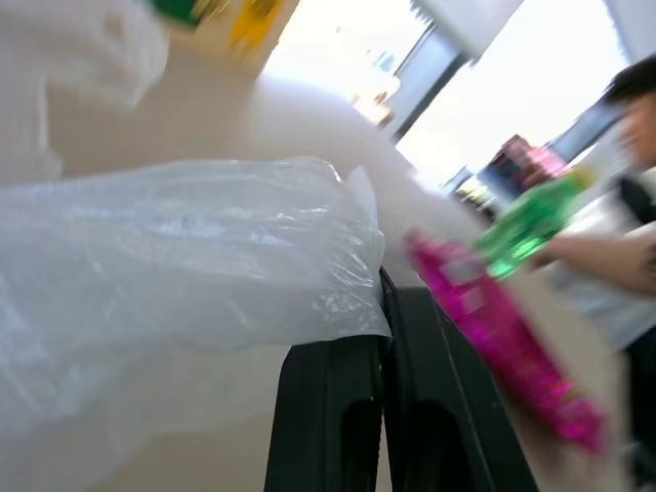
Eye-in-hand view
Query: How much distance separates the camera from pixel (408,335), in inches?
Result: About 2.6 inches.
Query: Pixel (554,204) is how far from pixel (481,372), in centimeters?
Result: About 49.1 centimeters.
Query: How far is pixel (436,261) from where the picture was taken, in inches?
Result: About 12.8 inches.
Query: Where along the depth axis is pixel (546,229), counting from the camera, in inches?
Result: About 19.6 inches.
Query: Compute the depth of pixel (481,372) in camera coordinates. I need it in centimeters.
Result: About 6.4 centimeters.
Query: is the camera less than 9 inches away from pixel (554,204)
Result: No.
